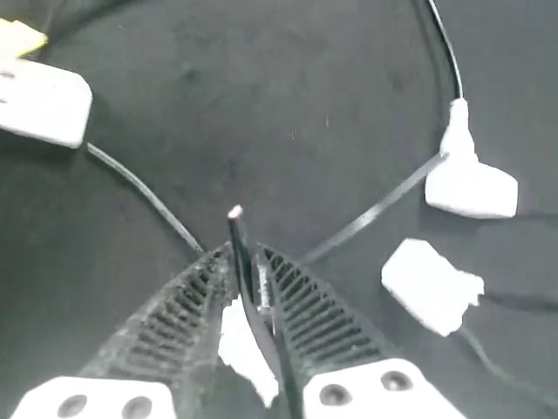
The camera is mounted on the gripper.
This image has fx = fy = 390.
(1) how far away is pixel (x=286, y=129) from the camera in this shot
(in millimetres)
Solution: Looks like 231 millimetres.
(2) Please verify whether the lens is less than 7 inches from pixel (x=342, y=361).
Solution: Yes
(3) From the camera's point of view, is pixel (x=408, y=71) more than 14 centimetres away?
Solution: Yes
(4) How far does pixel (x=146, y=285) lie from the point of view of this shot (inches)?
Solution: Pixel (x=146, y=285) sits about 8.3 inches away.
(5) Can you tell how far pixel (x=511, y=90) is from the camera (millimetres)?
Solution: 272 millimetres, roughly.
